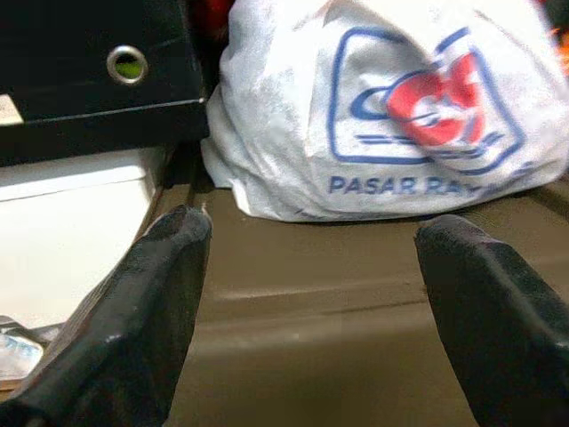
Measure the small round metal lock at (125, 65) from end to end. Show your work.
Actual span: about 2.7 cm
Endpoints: (107, 65), (148, 65)
Apparent span = 148 - 107 = 41 px
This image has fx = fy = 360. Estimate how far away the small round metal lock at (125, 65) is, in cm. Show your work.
Depth = focal length * actual span / apparent span = 360 * 2.7 / 41 = 23.7 cm
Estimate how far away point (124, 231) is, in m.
0.338
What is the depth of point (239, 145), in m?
0.308
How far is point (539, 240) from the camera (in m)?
0.266
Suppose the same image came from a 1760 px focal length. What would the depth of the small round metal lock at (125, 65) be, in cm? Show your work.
Depth = focal length * actual span / apparent span = 1760 * 2.7 / 41 = 115.9 cm
